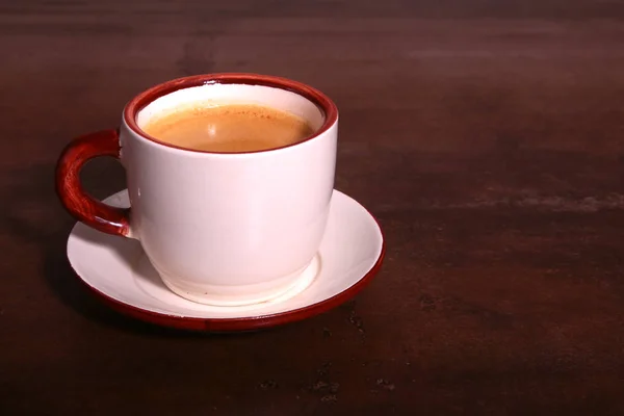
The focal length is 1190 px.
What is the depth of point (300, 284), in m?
0.51
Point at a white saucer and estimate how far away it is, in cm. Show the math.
Location: (167, 309)
Edge pixels: (83, 281), (380, 265)
Apparent size = sqrt((380 - 83)^2 + (281 - 265)^2) = 297 px
Real size: about 12.7 cm
Depth = focal length * real size / apparent size = 1190 * 12.7 / 297 = 50.9 cm
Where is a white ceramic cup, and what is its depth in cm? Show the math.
Location: (216, 190)
Edge pixels: (56, 180), (329, 199)
Apparent size = sqrt((329 - 56)^2 + (199 - 180)^2) = 274 px
Real size: about 11.2 cm
Depth = focal length * real size / apparent size = 1190 * 11.2 / 274 = 48.6 cm
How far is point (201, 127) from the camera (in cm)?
53.3
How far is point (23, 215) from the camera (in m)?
0.57
